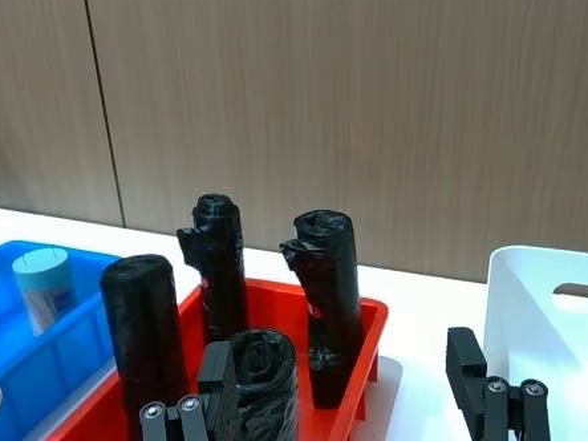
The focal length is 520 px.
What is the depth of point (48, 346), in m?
0.42
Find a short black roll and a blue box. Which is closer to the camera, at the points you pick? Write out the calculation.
Short black roll: pixel (137, 286), depth ≈ 32.4 cm
Blue box: pixel (36, 371), depth ≈ 41.2 cm
Comparison: 32.4 < 41.2
Closer: short black roll
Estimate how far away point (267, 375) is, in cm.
24.7
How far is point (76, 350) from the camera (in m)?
0.46
